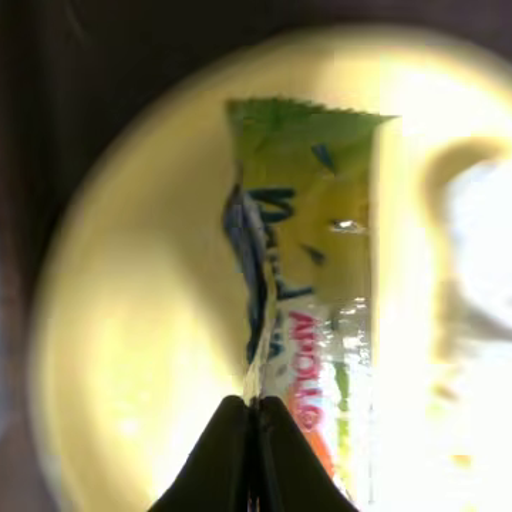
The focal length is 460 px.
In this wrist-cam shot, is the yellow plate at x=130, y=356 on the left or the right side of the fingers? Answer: left
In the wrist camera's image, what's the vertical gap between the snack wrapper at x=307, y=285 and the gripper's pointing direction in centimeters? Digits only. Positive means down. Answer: -0.1
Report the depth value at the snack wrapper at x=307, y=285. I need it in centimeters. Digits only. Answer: 14.4
